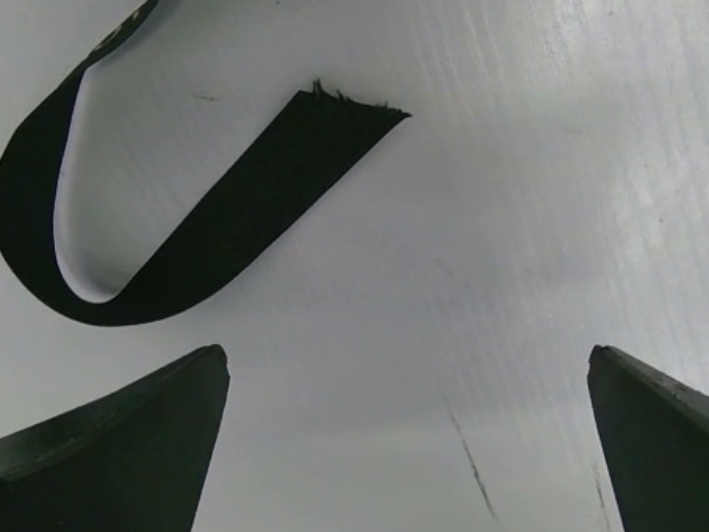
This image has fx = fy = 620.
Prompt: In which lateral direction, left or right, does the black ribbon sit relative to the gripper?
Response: left

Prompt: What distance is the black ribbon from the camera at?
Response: 0.173 m

